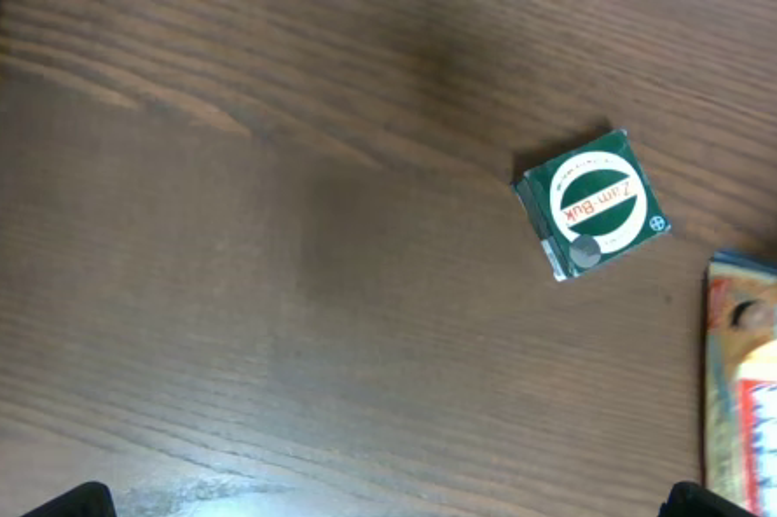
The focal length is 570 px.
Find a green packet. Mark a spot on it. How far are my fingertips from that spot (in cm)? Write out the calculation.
Where the fingertips would meet: pixel (378, 516), depth ≈ 9.5 cm
Green packet: pixel (585, 194), depth ≈ 30.6 cm
Ahead = object depth - fingertip depth = 30.6 - 9.5 = 21.1 cm
Right of the fingertips ≈ 11.0 cm
Down from the fingertips ≈ -9.9 cm
Total distance = √(ahead² + right² + down²) = √(21.1² + 11.0² + (-9.9)²) = 25.8 cm
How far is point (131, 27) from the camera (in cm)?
30.8
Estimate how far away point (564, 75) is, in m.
0.334
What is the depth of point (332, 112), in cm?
31.7
